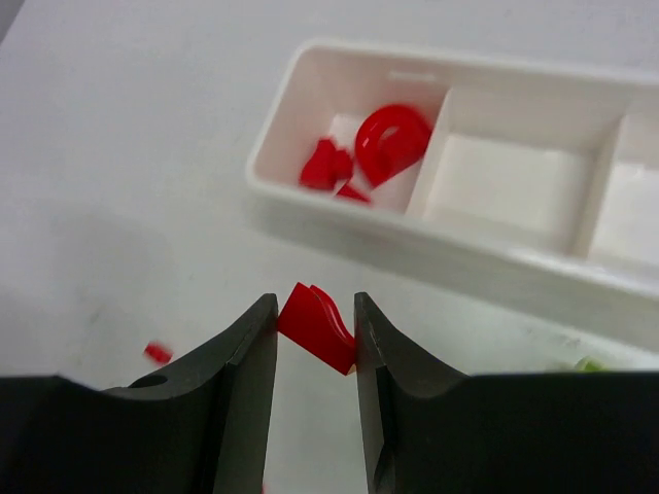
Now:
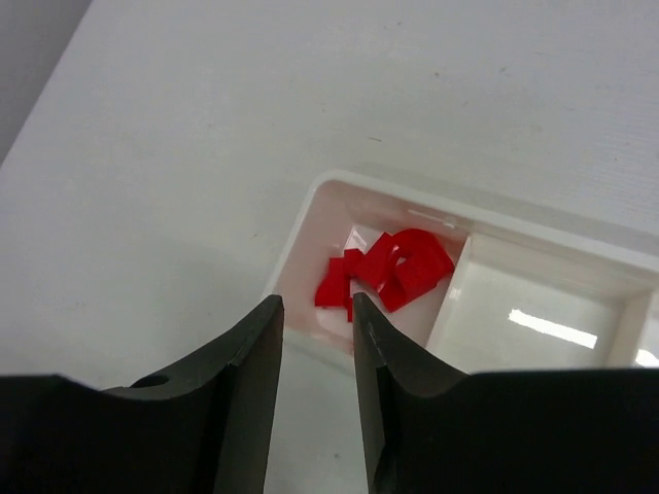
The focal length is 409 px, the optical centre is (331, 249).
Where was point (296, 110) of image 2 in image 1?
[271, 20]
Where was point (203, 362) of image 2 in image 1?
on the gripper
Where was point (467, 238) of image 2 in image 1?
[446, 95]
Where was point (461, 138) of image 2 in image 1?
[435, 28]
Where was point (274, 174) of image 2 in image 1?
[252, 81]
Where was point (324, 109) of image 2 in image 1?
[300, 17]
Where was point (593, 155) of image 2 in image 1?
[560, 30]
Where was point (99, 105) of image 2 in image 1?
[67, 37]
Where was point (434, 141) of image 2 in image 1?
[408, 34]
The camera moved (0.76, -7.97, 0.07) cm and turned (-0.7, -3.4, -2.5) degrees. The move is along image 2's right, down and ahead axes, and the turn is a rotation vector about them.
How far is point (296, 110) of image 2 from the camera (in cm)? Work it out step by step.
Same point in image 1: (271, 20)
Lens distortion: small
With the camera's turn undone = (271, 20) rotated by (0.7, 3.4, 2.5) degrees = (305, 13)
Shift in y = 13 - 110 = -97 px
Pixels from centre = 13 - 249 = -236 px
Depth = (focal length * move down - pixels from centre * move ahead) / shift = (409 * (-7.97) - (-236) * 0.07) / (-97) = (-3259.73 - (-16.52)) / (-97) = -3243.21 / (-97) = 33.4 cm
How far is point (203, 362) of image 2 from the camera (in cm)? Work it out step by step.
Same point in image 1: it moves with the camera, so can't triangulate
Estimated depth ~ 8.6 cm
